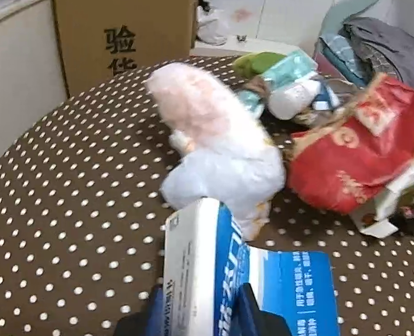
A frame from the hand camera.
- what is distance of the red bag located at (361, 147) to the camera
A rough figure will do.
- approx. 0.15 m
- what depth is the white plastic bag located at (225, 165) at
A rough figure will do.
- approx. 0.16 m
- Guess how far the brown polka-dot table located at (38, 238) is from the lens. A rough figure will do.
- approx. 0.14 m
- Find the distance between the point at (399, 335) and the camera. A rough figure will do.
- approx. 0.11 m
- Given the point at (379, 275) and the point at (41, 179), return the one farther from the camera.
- the point at (41, 179)
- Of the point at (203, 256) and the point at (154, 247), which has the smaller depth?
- the point at (203, 256)
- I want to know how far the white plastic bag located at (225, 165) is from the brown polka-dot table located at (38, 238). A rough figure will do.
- approx. 0.12 m
